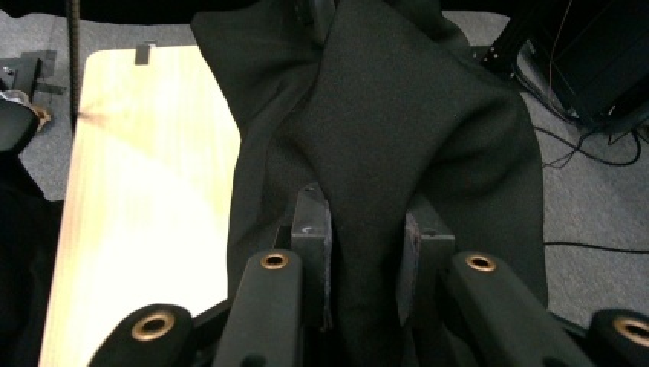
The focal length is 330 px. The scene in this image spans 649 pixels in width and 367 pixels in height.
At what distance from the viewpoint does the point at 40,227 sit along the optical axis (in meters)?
0.51

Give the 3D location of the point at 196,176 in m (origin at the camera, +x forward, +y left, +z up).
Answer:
(0.471, 0.180, 0.010)

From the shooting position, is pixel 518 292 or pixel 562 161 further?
pixel 562 161

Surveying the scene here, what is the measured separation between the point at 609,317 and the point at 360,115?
7.3cm

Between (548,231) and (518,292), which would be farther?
(548,231)

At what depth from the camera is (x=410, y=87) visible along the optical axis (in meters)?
0.10

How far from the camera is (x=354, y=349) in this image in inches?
3.69

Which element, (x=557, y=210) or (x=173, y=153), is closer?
(x=173, y=153)

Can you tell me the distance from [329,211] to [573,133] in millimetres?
1744

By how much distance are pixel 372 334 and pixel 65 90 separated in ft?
5.31

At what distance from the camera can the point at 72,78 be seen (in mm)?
507

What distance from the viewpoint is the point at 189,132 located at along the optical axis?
0.50 meters

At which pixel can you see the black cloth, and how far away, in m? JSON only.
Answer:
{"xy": [383, 144], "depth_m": 0.095}

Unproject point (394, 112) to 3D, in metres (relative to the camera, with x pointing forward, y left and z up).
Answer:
(0.097, -0.020, 0.021)

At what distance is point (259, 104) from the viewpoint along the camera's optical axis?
204 millimetres

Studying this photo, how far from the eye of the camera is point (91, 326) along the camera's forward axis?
0.37 meters

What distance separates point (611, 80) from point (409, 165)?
64.29 inches

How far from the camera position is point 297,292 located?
0.06 metres
